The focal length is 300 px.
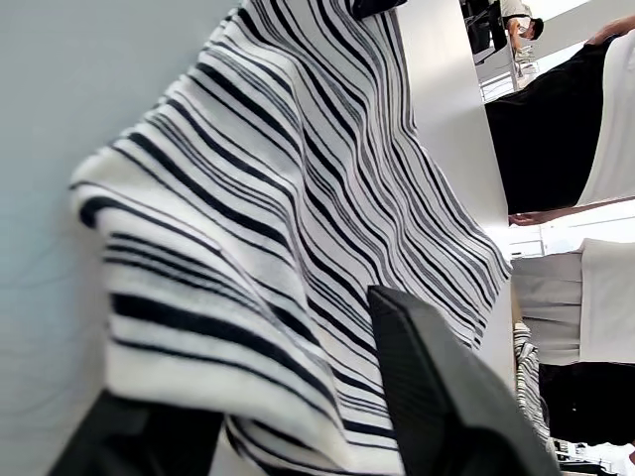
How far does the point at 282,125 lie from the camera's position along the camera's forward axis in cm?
10.4

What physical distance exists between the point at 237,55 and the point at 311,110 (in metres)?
0.037

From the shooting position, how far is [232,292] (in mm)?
74

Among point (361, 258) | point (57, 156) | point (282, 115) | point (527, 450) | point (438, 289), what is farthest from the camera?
point (438, 289)

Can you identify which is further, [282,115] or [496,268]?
[496,268]

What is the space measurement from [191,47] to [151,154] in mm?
54

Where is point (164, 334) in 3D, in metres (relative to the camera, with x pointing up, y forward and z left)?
(-0.016, 0.062, 0.031)

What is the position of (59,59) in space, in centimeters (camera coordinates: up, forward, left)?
(5.1, 7.5, 6.5)

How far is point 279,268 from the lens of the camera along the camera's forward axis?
0.313 feet

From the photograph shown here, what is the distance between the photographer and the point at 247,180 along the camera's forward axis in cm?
9.5

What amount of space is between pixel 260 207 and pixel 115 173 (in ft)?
0.128

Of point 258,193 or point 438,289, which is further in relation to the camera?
point 438,289

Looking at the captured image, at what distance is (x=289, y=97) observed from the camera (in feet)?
0.349

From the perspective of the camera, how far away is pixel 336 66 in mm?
138

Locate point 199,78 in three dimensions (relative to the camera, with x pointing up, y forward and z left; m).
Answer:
(0.054, 0.091, 0.035)

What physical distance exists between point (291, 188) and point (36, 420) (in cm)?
9.2

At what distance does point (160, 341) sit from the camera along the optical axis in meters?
0.062

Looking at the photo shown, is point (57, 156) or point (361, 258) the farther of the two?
point (361, 258)

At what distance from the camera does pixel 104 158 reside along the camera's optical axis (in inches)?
2.96

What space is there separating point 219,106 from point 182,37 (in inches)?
1.32

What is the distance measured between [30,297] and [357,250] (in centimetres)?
11.5

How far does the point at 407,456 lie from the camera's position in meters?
0.068

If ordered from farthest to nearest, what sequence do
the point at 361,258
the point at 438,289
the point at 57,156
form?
1. the point at 438,289
2. the point at 361,258
3. the point at 57,156
